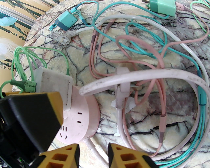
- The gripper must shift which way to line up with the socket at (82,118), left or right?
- Left!
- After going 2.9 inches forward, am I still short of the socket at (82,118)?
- No
